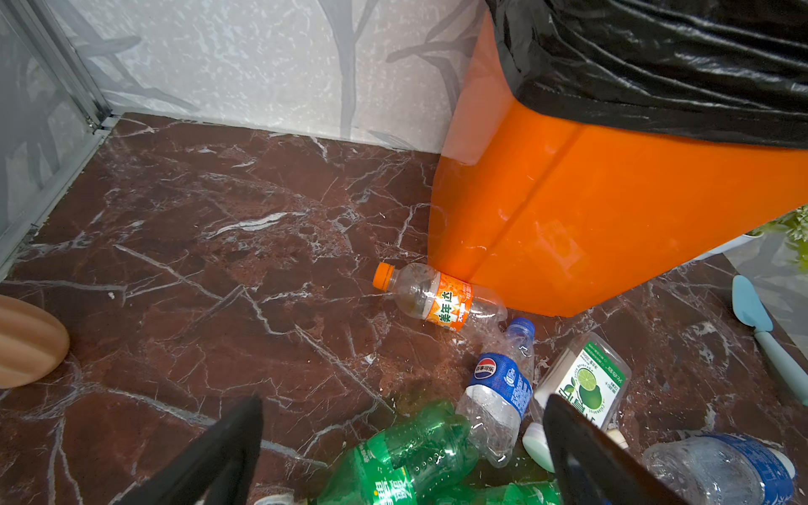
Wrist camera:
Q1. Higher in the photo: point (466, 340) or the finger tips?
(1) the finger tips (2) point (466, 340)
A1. 2

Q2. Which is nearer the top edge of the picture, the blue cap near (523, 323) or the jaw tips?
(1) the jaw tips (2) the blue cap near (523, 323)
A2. 2

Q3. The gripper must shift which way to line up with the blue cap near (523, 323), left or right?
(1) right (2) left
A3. 1

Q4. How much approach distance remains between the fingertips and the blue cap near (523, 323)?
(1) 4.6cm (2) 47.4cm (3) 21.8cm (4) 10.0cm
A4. 3

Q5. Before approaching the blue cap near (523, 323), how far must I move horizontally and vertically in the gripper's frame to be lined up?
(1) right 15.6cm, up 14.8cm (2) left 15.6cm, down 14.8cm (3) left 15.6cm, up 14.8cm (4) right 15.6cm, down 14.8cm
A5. 4

